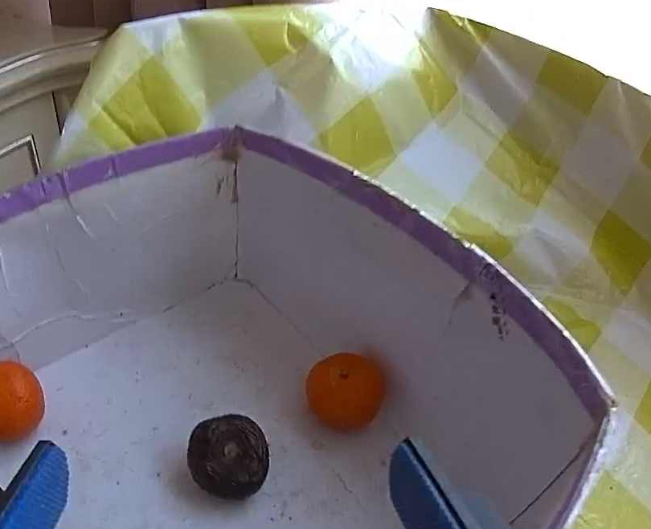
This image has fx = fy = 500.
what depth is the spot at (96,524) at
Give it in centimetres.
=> 20.0 cm
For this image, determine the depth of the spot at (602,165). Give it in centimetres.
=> 38.3 cm
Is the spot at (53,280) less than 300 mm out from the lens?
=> Yes
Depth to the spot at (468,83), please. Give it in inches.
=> 16.6 in
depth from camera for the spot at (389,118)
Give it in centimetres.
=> 36.4 cm
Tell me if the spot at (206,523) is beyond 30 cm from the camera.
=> No
